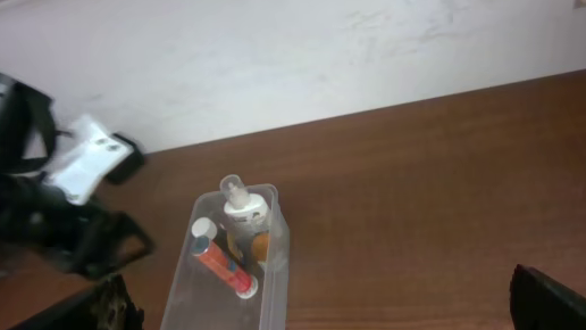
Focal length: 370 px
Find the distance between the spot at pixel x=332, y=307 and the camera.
50.0 centimetres
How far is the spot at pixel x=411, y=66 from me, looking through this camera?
64.8 centimetres
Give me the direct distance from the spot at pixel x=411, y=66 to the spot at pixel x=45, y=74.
68.0 centimetres
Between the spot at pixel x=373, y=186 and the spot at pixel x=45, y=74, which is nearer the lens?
the spot at pixel x=373, y=186
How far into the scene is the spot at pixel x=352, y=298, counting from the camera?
50.0 centimetres
